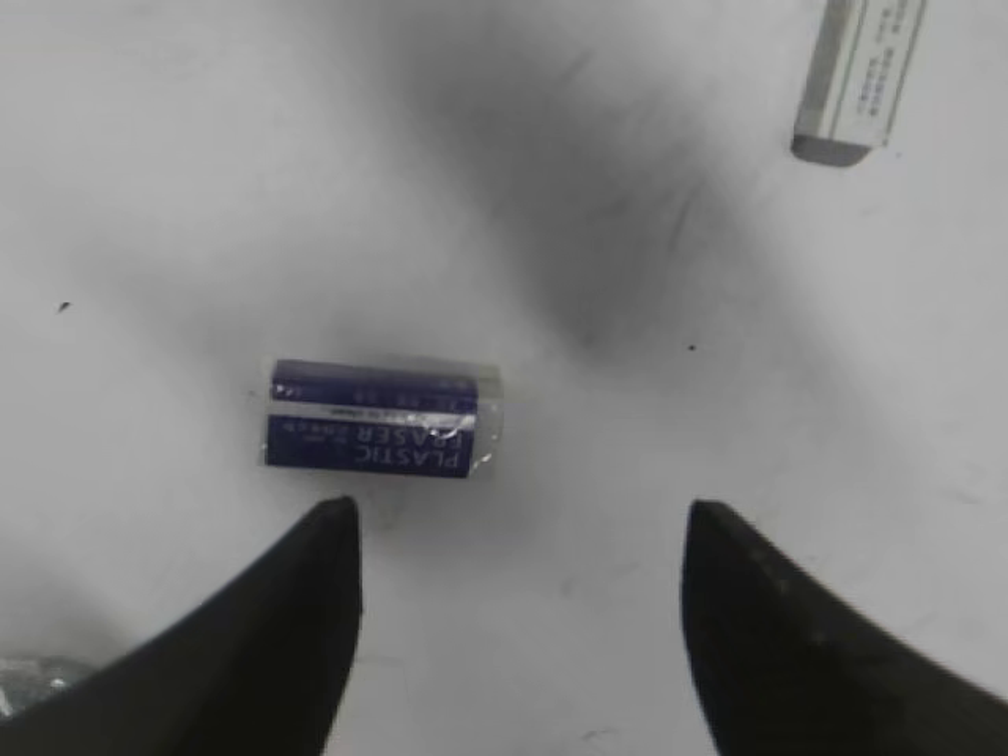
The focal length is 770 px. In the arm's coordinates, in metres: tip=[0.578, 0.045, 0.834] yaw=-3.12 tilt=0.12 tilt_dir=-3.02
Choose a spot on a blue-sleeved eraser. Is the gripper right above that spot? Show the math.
Blue-sleeved eraser: at (375, 419)
Going straight down, the gripper lands at: (487, 406)
Offset right in the picture ≈ -0.024 m
Offset up in the picture ≈ 0.002 m
Picture right, in the arm's axes = (cos(yaw), sin(yaw)) = (cos(-3.12), sin(-3.12)) = (-1.000, -0.022)
Picture up, in the arm's axes = (-sin(yaw), cos(yaw)) = (0.022, -1.000)
Move = offset right × picture right + offset up × picture up = -0.024 × (-1.000, -0.022) + 0.002 × (0.022, -1.000) = (0.024, -0.001) m
Target = tip + move = (0.578, 0.045) + (0.024, -0.001) = (0.602, 0.044) m
Length of the move = √(0.024² + (-0.001)²) = 0.024 m
Lined up (within 0.02 m)? 0.024 ≥ 0.02, so no
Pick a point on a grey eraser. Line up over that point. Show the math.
Grey eraser: at (859, 79)
Going straight down, the gripper lands at: (487, 406)
Offset right in the picture ≈ 0.074 m
Offset up in the picture ≈ 0.068 m
Picture right, in the arm's axes = (cos(yaw), sin(yaw)) = (cos(-3.12), sin(-3.12)) = (-1.000, -0.022)
Picture up, in the arm's axes = (-sin(yaw), cos(yaw)) = (0.022, -1.000)
Move = offset right × picture right + offset up × picture up = 0.074 × (-1.000, -0.022) + 0.068 × (0.022, -1.000) = (-0.073, -0.070) m
Target = tip + move = (0.578, 0.045) + (-0.073, -0.070) = (0.505, -0.025) m
Length of the move = √((-0.073)² + (-0.070)²) = 0.101 m
Lined up to begin with (within 0.02 m)? 0.101 ≥ 0.02, so no
